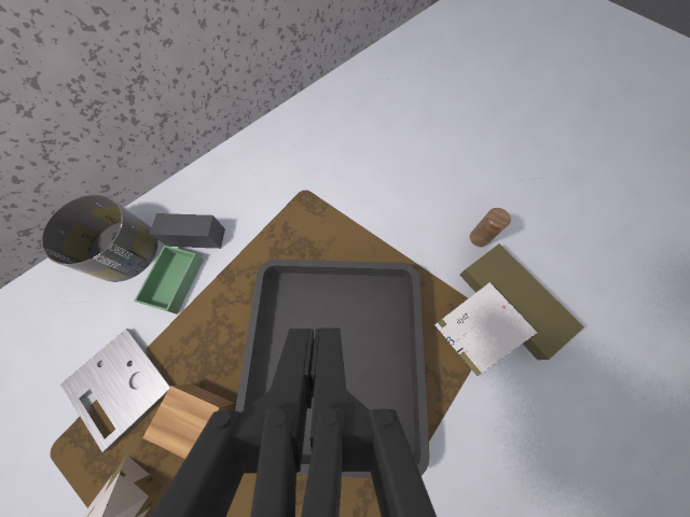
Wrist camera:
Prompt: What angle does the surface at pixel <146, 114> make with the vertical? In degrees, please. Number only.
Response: 0

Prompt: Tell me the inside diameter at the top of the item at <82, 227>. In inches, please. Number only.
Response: 3.3

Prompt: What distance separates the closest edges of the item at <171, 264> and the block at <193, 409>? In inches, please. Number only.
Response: 3.2

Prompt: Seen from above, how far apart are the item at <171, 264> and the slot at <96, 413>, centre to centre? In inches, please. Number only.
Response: 5.9

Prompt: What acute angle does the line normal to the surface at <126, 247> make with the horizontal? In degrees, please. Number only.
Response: 0

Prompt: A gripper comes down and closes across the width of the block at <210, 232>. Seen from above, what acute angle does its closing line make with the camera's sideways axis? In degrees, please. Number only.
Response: 84

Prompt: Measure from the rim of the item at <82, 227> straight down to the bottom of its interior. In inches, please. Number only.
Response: 2.3

